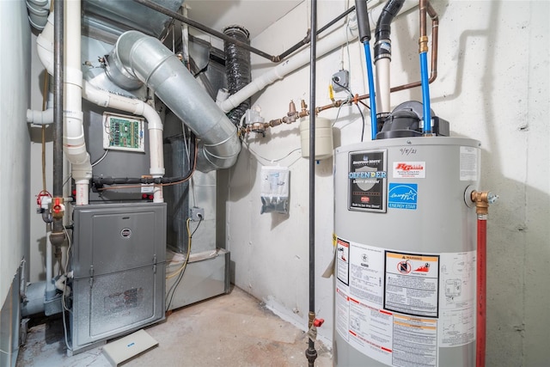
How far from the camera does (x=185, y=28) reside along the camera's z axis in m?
1.95

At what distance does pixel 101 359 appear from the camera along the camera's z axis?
140cm

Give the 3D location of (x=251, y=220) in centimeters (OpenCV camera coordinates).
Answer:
(-23, 37, 226)

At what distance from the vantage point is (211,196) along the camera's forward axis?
7.12 ft

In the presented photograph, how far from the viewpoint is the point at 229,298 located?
7.13ft

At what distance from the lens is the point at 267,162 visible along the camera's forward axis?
208 cm

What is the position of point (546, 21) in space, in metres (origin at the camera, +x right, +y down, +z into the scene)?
(1.02, -0.61, 0.85)

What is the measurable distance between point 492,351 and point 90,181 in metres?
2.48

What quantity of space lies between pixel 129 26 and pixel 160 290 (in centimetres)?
214

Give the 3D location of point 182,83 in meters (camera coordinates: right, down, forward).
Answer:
(-0.60, -0.64, 1.47)

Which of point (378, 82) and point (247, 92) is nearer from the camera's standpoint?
point (378, 82)

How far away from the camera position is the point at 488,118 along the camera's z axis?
0.97 metres

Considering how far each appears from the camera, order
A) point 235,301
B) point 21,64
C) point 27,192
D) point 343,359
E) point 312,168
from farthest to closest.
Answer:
1. point 235,301
2. point 27,192
3. point 21,64
4. point 312,168
5. point 343,359

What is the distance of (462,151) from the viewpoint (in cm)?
69

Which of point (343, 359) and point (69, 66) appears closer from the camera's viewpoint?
point (343, 359)

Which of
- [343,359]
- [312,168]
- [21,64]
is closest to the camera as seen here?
[343,359]

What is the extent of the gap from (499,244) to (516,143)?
415mm

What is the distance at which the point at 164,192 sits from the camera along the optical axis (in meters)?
2.42

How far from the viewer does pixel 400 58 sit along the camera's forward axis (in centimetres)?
124

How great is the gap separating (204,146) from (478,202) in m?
1.70

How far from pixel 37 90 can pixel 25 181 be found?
0.78 metres

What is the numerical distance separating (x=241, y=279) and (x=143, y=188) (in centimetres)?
132

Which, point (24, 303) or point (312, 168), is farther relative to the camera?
point (24, 303)
